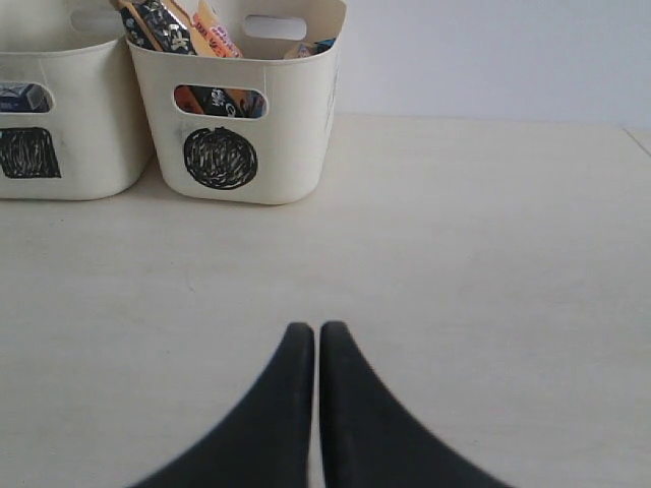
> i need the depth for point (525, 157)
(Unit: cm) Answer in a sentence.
From the viewpoint of this photo, point (525, 157) is 58.4cm away.
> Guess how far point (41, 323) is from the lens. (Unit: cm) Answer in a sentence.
In camera coordinates, point (41, 323) has a depth of 35.6cm.
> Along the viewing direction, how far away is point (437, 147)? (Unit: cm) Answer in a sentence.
Point (437, 147) appears at a camera distance of 59.7cm.
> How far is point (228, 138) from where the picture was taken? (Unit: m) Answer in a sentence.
Measured from the camera, point (228, 138) is 0.435m away.
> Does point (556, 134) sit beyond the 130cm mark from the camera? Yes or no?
no
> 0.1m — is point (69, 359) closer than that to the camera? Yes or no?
no
